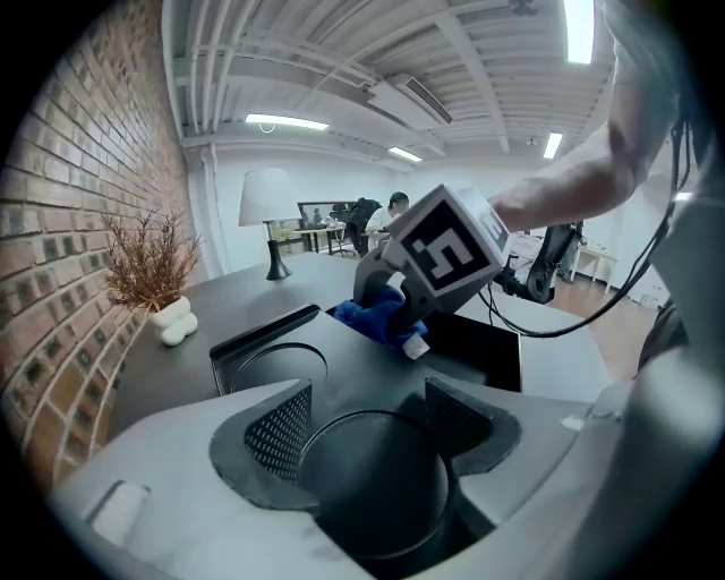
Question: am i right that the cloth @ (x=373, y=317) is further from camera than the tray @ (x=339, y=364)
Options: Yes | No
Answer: Yes

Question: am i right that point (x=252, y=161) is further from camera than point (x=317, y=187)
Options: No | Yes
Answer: No

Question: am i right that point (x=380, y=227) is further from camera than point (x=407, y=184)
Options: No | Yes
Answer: No

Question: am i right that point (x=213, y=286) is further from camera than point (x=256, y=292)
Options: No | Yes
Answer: Yes

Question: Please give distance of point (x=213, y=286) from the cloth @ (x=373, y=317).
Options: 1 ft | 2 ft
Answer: 2 ft

